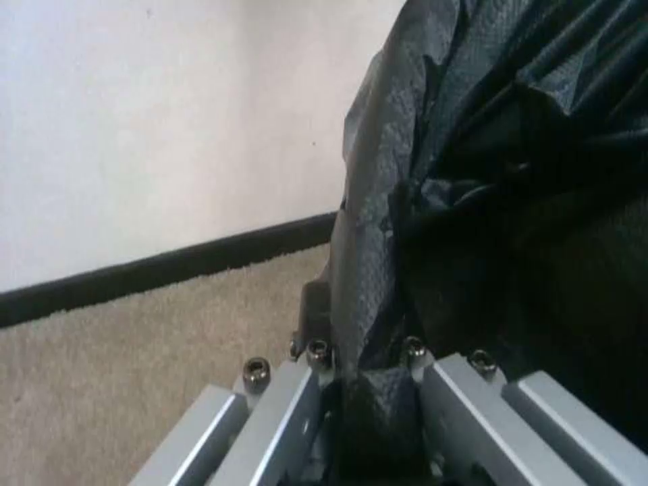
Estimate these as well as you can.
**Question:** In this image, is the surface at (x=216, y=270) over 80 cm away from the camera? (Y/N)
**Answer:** N

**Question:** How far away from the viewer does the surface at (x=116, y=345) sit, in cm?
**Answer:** About 51.1 cm

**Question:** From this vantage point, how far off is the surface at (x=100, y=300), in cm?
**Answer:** About 54.8 cm

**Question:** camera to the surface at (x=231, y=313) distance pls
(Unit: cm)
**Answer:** About 54.8 cm

